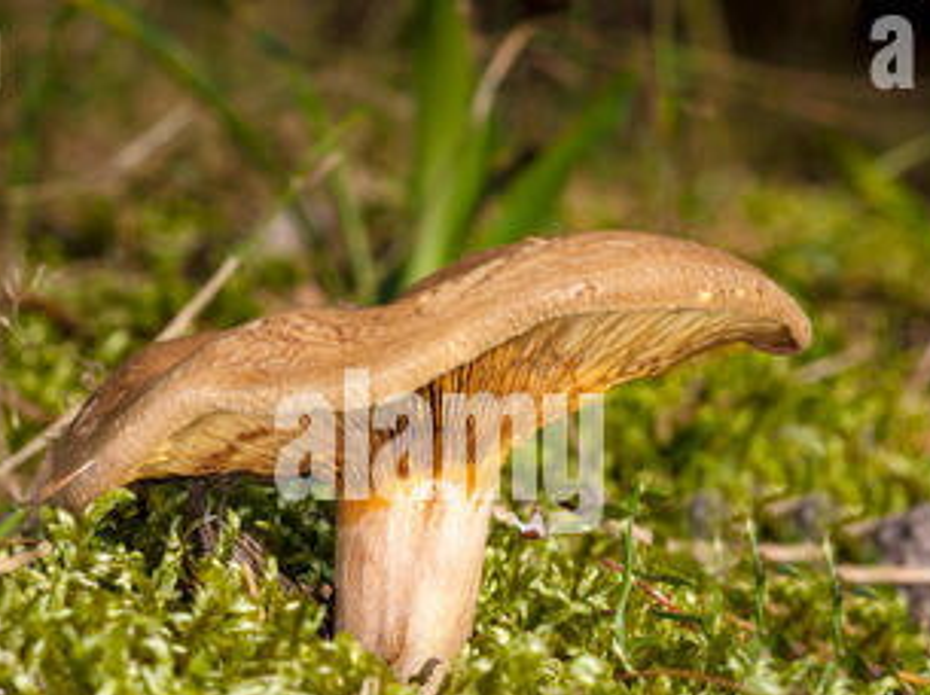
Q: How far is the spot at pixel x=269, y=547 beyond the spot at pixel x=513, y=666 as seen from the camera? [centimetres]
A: 2.6 centimetres
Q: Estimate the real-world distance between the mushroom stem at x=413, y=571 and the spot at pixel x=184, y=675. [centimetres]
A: 2.9 centimetres
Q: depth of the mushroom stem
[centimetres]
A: 17.9 centimetres
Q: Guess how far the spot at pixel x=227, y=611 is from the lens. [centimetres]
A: 17.6 centimetres
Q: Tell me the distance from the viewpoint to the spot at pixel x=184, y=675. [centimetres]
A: 16.8 centimetres
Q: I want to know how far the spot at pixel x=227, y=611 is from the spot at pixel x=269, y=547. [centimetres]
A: 2.3 centimetres
